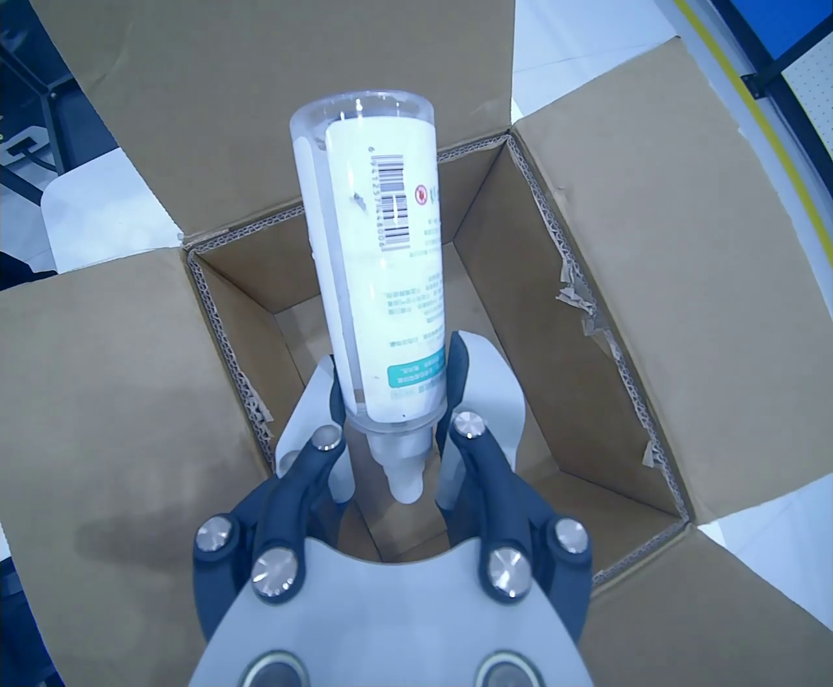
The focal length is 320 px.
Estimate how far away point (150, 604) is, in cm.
13.7
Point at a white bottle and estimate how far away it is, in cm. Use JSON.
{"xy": [377, 260], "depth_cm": 8.3}
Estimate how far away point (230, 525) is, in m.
0.068
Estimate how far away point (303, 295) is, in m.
0.320
